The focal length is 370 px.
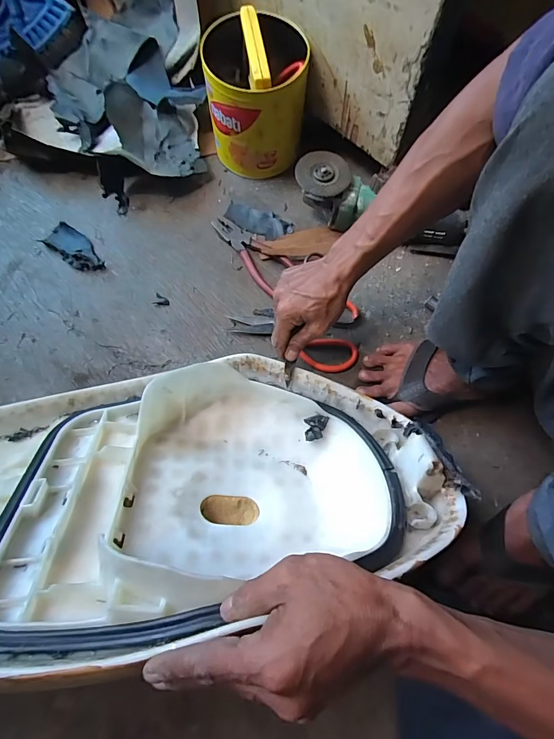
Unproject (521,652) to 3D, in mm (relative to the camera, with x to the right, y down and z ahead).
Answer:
(147, 170, 225)

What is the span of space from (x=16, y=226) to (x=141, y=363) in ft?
1.074

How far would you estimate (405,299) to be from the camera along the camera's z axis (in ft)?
1.915

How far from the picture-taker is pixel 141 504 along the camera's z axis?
40.5 cm

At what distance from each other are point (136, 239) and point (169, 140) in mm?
175

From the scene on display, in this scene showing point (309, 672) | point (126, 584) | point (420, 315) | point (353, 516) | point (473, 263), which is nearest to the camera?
point (309, 672)

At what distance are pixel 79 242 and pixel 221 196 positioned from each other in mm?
242

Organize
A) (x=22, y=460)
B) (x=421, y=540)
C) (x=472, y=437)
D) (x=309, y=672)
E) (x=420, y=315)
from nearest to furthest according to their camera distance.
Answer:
(x=309, y=672), (x=421, y=540), (x=22, y=460), (x=472, y=437), (x=420, y=315)

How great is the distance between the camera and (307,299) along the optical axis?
17.04 inches

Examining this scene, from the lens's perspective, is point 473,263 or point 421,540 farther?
point 421,540

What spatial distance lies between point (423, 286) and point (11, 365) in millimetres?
632

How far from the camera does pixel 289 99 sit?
0.524 metres

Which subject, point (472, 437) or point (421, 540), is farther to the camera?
point (472, 437)

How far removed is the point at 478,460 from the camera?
20.29 inches

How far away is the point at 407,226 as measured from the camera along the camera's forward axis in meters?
0.388

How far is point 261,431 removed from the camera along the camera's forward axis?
19.69 inches

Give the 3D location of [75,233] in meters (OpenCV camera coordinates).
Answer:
(-0.324, -0.218, 0.601)

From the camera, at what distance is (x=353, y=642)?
21.8cm

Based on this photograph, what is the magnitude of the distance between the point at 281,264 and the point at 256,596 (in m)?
0.470

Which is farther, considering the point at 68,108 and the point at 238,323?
the point at 68,108

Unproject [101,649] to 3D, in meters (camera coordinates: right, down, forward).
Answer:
(-0.129, 0.205, 0.274)

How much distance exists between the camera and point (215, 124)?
575 millimetres

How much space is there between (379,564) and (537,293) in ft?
0.820
